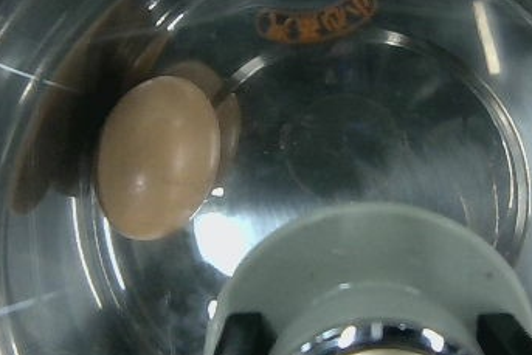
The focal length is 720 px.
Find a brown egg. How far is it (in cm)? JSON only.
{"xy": [160, 138], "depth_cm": 23.9}
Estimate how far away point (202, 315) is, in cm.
27.0
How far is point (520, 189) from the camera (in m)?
0.275
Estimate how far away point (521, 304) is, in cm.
15.3
